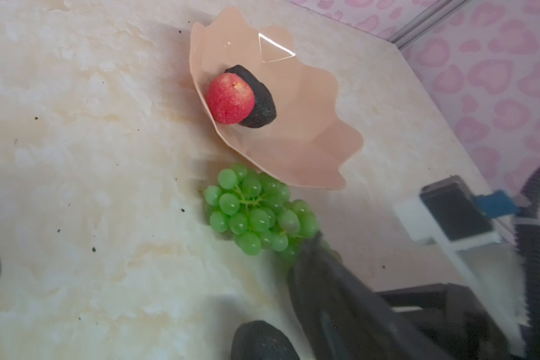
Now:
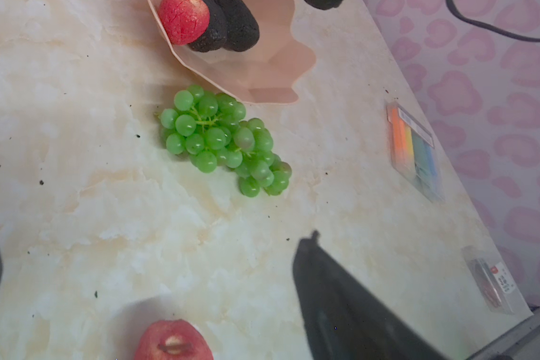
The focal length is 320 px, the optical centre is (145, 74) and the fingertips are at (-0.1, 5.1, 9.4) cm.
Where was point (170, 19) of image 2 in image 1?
[215, 102]
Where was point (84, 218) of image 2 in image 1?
[131, 290]
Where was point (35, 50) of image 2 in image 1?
[94, 123]
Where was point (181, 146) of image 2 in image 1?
[225, 225]
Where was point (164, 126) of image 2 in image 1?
[208, 202]
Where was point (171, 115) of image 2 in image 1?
[215, 192]
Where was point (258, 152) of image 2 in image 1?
[304, 236]
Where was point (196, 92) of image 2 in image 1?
[240, 171]
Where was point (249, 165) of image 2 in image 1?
[295, 249]
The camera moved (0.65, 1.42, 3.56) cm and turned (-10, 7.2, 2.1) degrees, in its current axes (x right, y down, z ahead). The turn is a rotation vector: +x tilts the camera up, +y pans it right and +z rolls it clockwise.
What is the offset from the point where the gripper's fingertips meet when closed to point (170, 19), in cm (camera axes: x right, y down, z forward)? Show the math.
Same point in image 1: (215, 102)
Lens distortion: small, but non-square pixels can throw off triangulation
Depth by eye: about 33.2 cm
Right of the camera: about 2.6 cm
Down from the camera: about -5.3 cm
From the fingertips = (right, down, depth) - fingertips = (2.6, -5.3, 33.2) - (-0.1, 5.1, 9.4) = (2.7, -10.4, 23.8) cm
Between the fingers? no
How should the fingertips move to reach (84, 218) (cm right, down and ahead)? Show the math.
Same point in image 1: (131, 290)
Lens distortion: small, but non-square pixels can throw off triangulation
Depth by eye: about 25.6 cm
Right of the camera: about -4.9 cm
Down from the camera: about 10.8 cm
From the fingertips = (right, down, depth) - fingertips = (-4.9, 10.8, 25.6) - (-0.1, 5.1, 9.4) = (-4.8, 5.7, 16.2) cm
Between the fingers? no
